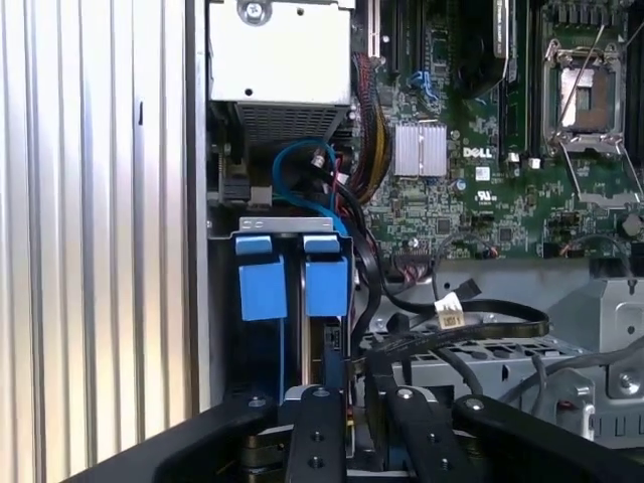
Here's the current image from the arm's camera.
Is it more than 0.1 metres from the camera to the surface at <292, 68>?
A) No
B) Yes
B
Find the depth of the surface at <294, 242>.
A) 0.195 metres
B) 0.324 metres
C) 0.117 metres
A
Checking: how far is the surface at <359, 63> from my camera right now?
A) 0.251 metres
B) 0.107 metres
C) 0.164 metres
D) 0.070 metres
A
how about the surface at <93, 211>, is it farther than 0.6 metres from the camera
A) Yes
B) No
B
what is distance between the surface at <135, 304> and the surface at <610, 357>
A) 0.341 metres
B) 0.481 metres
A
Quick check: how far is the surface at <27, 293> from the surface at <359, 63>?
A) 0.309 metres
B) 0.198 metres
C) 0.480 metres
A
